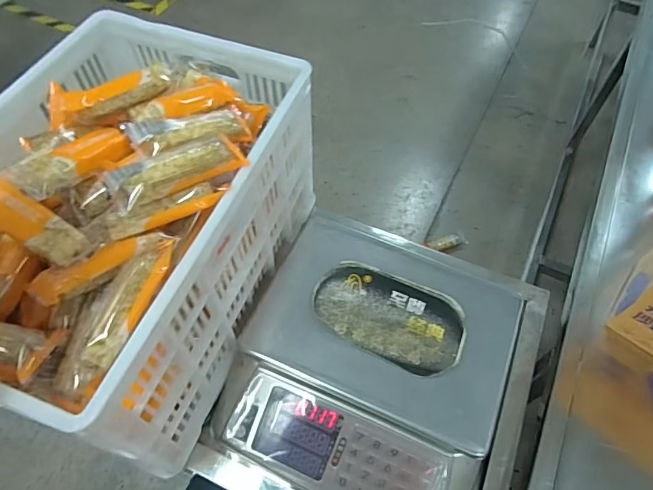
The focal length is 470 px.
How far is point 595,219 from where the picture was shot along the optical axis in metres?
0.740

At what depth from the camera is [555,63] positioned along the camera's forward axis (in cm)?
182.9

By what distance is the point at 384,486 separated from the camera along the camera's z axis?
1.847ft

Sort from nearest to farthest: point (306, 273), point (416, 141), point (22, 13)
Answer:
point (306, 273), point (416, 141), point (22, 13)

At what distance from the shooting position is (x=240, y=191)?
1.609 ft

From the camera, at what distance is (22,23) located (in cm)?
202.5

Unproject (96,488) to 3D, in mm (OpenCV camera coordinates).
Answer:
(-501, 531, 1048)

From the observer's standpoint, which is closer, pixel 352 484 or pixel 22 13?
pixel 352 484

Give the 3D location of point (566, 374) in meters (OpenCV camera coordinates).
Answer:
(0.311, 0.167, 0.607)

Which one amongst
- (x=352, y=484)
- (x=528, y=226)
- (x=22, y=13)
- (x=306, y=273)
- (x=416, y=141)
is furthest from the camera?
(x=22, y=13)

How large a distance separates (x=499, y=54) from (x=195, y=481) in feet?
6.142

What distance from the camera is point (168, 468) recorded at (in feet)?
1.831

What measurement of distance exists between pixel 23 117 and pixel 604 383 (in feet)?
2.725

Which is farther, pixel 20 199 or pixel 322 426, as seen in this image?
pixel 322 426

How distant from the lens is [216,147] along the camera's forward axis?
47.4 centimetres

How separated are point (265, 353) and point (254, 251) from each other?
128 mm

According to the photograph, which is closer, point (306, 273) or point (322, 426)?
point (322, 426)

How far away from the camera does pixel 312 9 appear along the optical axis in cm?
192.2

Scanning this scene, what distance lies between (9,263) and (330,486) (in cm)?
42.6

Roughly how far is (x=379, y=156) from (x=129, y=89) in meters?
1.173

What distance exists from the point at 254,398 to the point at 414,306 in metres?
0.238

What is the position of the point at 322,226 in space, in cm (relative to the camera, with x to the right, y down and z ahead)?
(-0.5, -2.7, 68.6)

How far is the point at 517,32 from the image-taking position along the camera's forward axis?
6.441 feet
